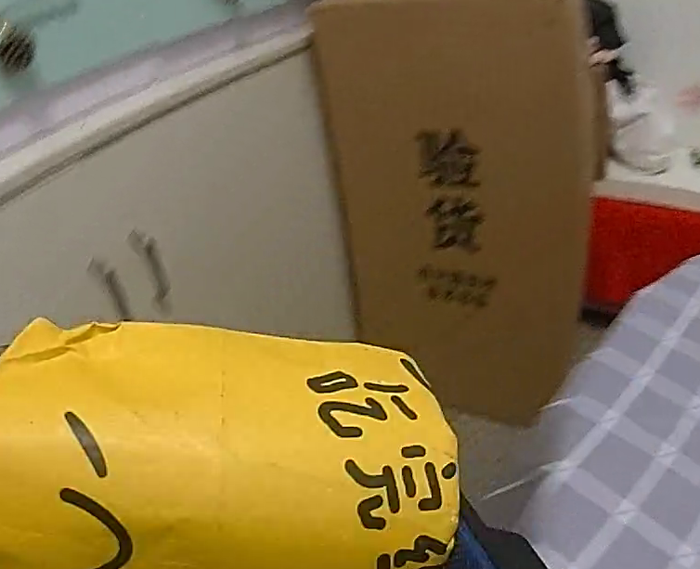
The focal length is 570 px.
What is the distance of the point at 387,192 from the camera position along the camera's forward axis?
1.022 metres

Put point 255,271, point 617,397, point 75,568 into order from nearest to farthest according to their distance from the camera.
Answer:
point 75,568
point 617,397
point 255,271

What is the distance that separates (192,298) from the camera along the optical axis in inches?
30.56

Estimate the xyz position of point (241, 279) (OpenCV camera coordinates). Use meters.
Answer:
(-0.165, -0.008, 0.870)

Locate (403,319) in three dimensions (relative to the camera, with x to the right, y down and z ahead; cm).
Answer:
(11.0, 7.0, 116.7)

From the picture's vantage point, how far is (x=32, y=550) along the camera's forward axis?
0.077 m

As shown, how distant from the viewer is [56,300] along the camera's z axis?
1.873 feet

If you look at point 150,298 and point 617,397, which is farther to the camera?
point 150,298

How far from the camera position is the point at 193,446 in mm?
89

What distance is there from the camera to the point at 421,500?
98 millimetres

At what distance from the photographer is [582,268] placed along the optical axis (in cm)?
96.0

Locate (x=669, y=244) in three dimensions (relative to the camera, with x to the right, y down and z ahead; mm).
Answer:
(748, -101, 1174)

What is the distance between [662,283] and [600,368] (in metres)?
0.097

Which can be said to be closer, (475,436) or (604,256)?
(475,436)

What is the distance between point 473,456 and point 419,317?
29.9cm

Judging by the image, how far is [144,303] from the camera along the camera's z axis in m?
0.694

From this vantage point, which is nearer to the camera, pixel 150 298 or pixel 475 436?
pixel 150 298

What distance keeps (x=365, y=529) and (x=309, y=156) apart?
941 mm

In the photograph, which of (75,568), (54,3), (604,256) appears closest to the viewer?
(75,568)

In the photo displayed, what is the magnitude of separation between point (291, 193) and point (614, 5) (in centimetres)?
102.0

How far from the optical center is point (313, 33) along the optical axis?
90.9 centimetres

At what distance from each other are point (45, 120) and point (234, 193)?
29.4cm

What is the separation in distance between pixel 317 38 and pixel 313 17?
0.125ft
